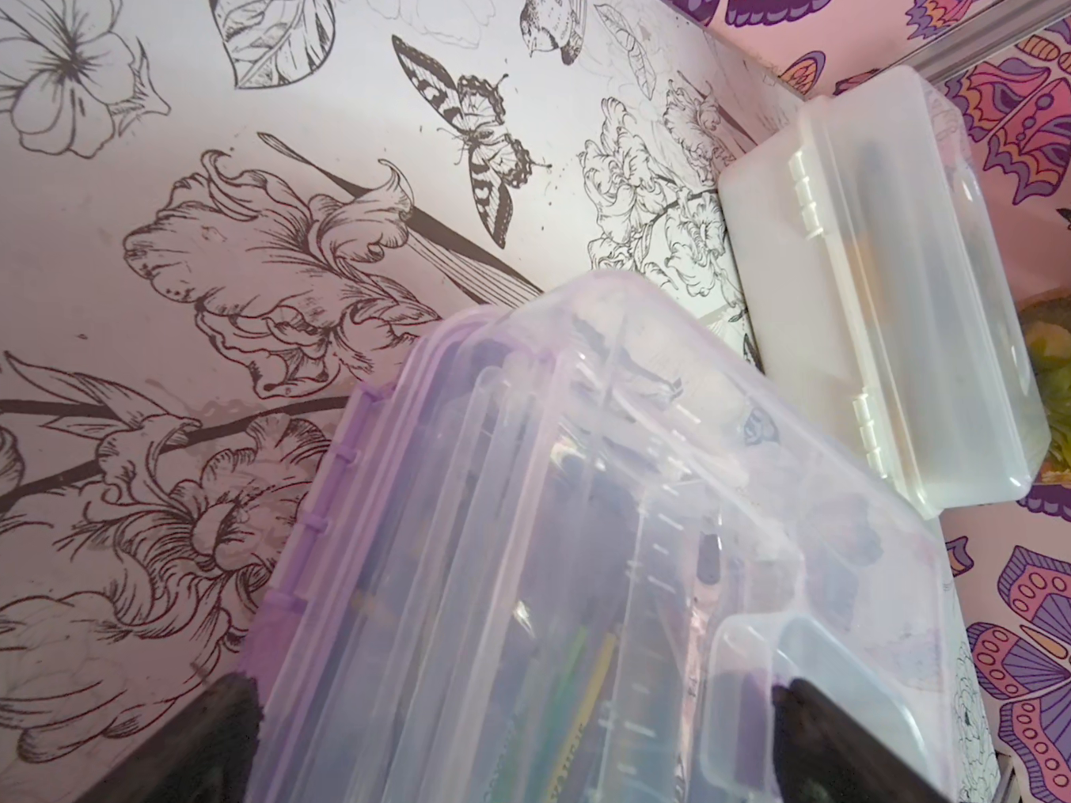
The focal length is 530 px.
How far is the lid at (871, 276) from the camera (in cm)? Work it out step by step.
True size ≈ 25.7 cm
Edge pixels: (822, 97), (937, 512)
Size in the image = sqrt((937 - 822)^2 + (512 - 97)^2) = 431 px
Distance from the camera = focal length * true size / size in the image = 530 * 25.7 / 431 = 31.6 cm
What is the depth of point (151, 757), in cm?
7.1
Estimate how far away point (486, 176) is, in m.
0.26
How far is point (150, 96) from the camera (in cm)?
17.2
